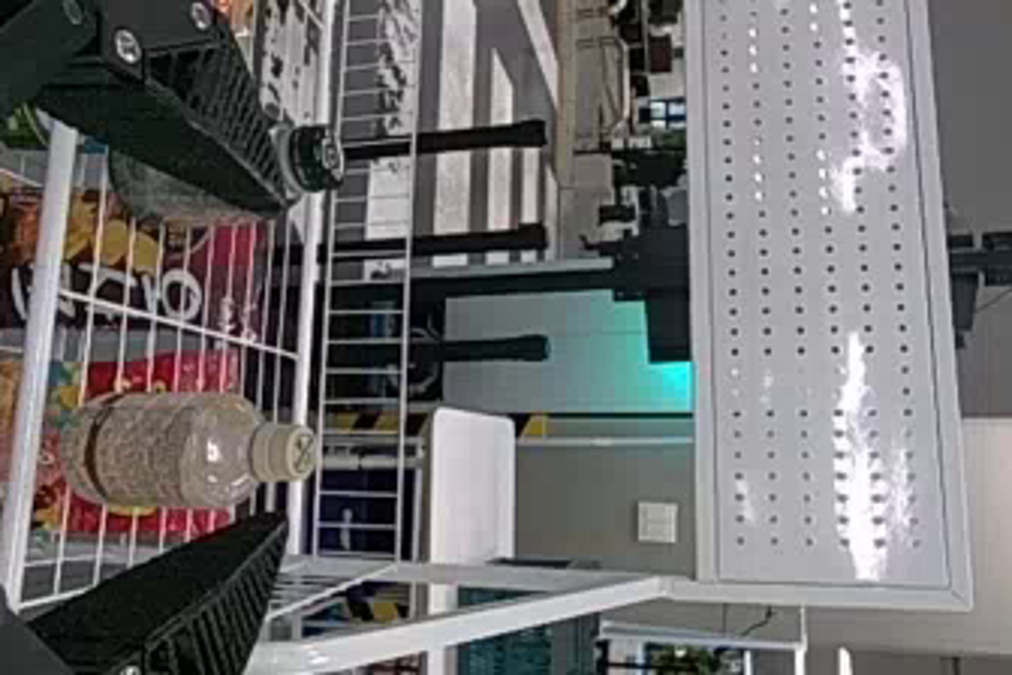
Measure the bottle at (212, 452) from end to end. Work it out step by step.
Physical size ≈ 12.1 cm
Edges: (64, 452), (314, 452)
Size in the image = 314 - 64 = 250 px
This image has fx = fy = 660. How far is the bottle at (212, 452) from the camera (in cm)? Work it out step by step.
Depth = focal length · physical size / size in the image = 660 · 12.1 / 250 = 31.9 cm
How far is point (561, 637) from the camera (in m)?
1.247
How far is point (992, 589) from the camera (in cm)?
188.2
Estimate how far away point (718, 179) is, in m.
0.537
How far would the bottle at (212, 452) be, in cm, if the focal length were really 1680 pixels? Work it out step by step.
Depth = focal length · physical size / size in the image = 1680 · 12.1 / 250 = 81.3 cm
